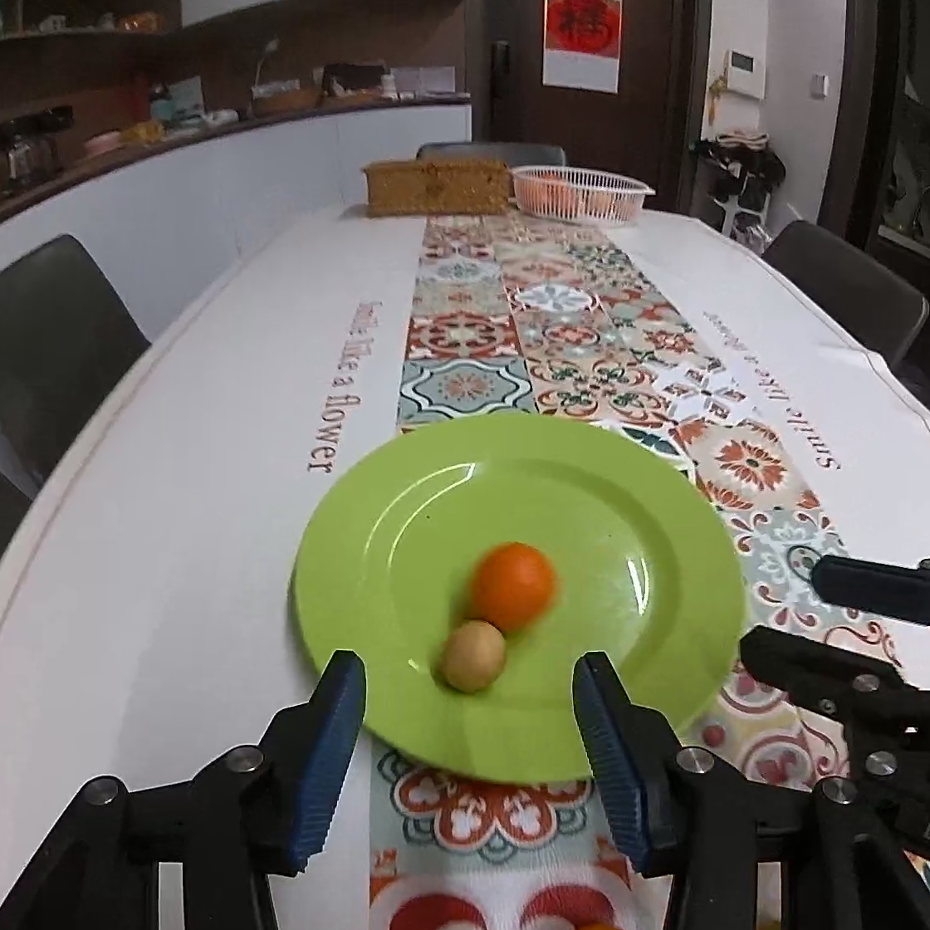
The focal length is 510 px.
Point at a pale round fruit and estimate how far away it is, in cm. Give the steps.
Location: (477, 649)
Opposite edges: (462, 691), (485, 622)
Size in pixels = sqrt((485 - 462)^2 + (691 - 622)^2) = 73 px
Actual size: about 3.0 cm
Depth = focal length * actual size / size in pixels = 510 * 3.0 / 73 = 21.0 cm
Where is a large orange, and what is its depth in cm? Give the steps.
Location: (514, 582)
Opposite edges: (476, 569), (548, 605)
Size in pixels = sqrt((548 - 476)^2 + (605 - 569)^2) = 80 px
Actual size: about 3.5 cm
Depth = focal length * actual size / size in pixels = 510 * 3.5 / 80 = 22.3 cm
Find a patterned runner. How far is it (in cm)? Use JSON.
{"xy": [527, 315], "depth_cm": 46.7}
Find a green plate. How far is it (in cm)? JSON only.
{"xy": [643, 555], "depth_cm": 25.7}
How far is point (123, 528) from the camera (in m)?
0.280
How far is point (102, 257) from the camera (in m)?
0.818
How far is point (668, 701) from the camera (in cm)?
19.1
